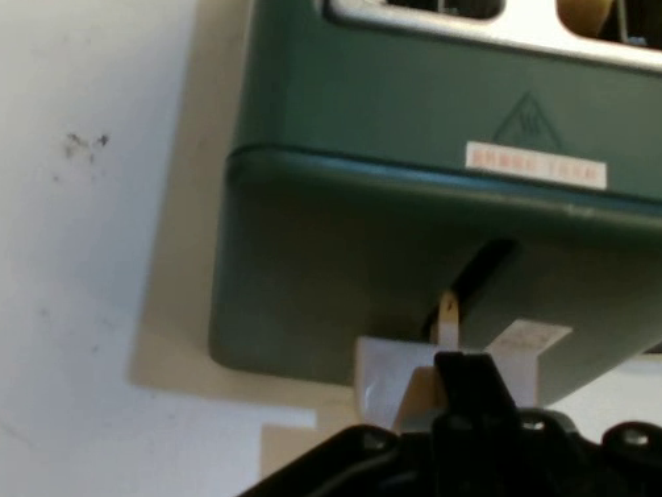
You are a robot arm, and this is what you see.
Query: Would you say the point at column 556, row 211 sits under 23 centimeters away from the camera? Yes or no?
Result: Yes.
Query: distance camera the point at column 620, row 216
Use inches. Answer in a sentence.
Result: The point at column 620, row 216 has a depth from the camera of 6.6 inches.
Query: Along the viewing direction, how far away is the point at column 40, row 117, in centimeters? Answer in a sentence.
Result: From the viewpoint of this photo, the point at column 40, row 117 is 33.8 centimeters away.
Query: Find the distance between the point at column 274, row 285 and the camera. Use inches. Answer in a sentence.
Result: The point at column 274, row 285 sits 8.3 inches from the camera.
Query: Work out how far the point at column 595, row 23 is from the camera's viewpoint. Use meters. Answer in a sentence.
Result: The point at column 595, row 23 appears at a camera distance of 0.217 meters.
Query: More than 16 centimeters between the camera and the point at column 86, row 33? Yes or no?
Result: Yes.
